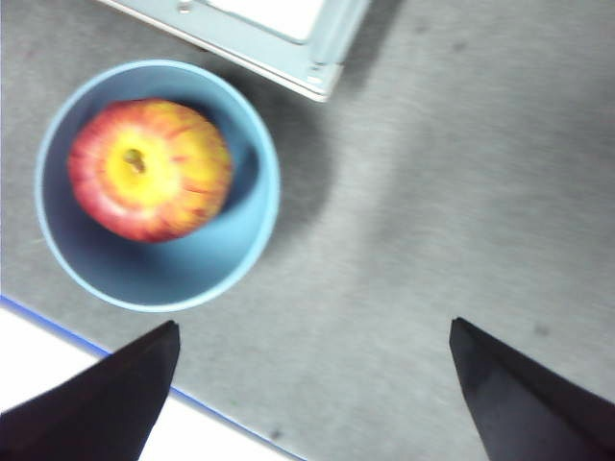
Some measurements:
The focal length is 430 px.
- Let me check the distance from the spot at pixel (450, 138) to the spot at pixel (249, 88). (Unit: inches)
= 4.8
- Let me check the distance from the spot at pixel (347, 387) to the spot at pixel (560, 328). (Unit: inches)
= 4.8
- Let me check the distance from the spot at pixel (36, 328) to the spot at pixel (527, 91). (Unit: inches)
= 12.8
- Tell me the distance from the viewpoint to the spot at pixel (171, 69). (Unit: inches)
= 8.4
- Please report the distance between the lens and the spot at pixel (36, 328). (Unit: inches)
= 10.7
